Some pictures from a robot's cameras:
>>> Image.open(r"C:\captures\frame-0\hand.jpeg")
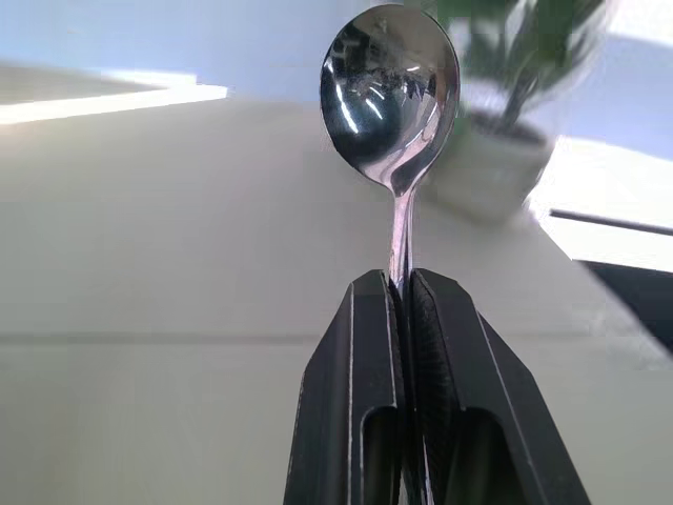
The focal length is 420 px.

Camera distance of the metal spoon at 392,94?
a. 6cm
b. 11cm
b
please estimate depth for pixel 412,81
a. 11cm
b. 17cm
a
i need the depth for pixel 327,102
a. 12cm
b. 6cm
a
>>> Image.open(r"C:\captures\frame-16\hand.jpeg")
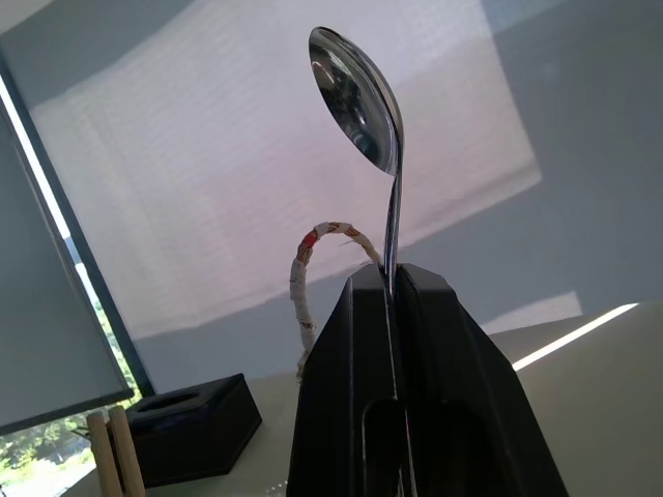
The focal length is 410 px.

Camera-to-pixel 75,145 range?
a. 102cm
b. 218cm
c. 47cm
a
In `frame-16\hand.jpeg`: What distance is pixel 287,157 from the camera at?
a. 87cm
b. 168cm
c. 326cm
a
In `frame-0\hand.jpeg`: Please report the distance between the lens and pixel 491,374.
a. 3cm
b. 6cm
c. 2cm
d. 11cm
b
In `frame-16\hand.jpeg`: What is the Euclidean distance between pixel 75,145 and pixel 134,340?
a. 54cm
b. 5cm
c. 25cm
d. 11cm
a
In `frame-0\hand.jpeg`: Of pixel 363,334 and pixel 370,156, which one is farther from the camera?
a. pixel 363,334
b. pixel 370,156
b
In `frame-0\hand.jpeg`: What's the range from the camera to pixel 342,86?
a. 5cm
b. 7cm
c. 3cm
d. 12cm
d
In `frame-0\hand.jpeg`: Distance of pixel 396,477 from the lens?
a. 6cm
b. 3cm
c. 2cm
a
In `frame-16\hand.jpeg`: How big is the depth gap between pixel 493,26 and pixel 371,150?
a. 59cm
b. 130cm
a
